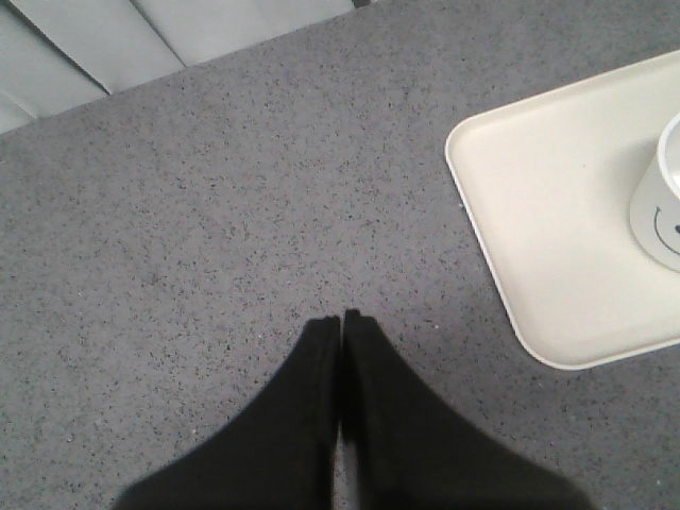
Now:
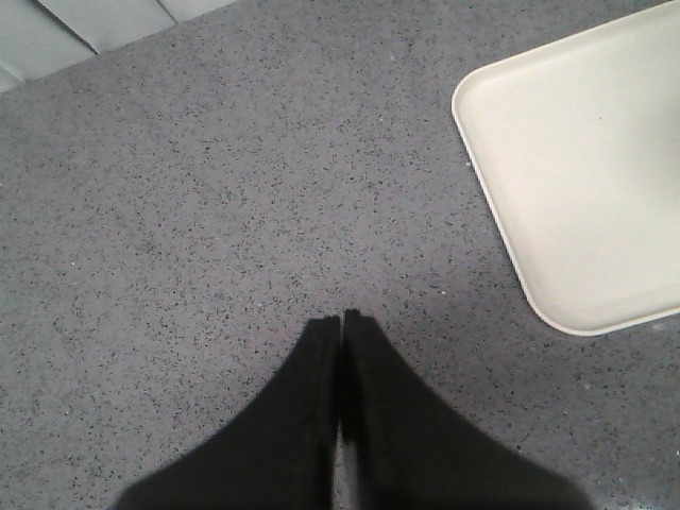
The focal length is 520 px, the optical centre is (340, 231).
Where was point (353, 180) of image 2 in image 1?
[351, 218]
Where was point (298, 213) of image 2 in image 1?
[298, 248]
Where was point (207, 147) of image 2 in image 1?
[213, 184]
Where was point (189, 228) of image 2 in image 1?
[194, 261]
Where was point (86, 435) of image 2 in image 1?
[87, 462]
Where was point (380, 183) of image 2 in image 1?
[378, 221]
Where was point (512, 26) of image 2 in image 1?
[501, 78]
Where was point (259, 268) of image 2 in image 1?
[260, 300]
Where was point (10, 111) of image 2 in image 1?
[22, 145]
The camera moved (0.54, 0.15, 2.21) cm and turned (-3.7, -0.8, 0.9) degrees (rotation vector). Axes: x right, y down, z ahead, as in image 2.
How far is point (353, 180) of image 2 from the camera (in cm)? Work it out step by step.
Same point in image 1: (351, 218)
Lens distortion: small
Without the rotation = (351, 218) rotated by (3.7, 0.8, -0.9) degrees = (358, 184)
Disparity in x = 358 − 353 = 5 px, too small to triangulate
Depth ≈ 42.3 cm
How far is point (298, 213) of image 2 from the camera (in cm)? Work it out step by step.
Same point in image 1: (298, 248)
Lens distortion: small
Without the rotation = (298, 248) rotated by (3.7, 0.8, -0.9) degrees = (305, 215)
Disparity in x = 305 − 298 = 7 px, too small to triangulate
Depth ≈ 42.4 cm
